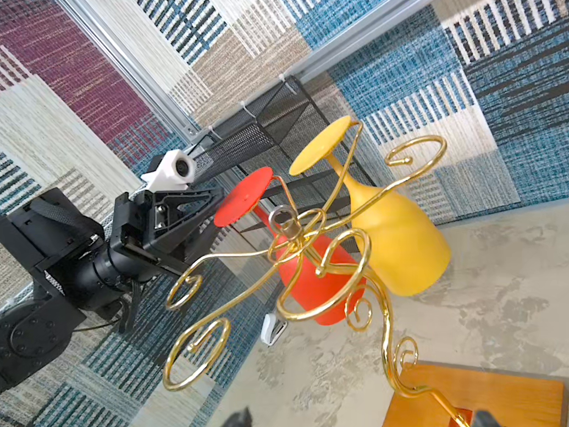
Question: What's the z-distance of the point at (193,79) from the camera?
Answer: approx. 85.5 cm

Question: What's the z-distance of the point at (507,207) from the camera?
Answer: approx. 63.1 cm

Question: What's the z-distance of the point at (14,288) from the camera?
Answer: approx. 74.3 cm

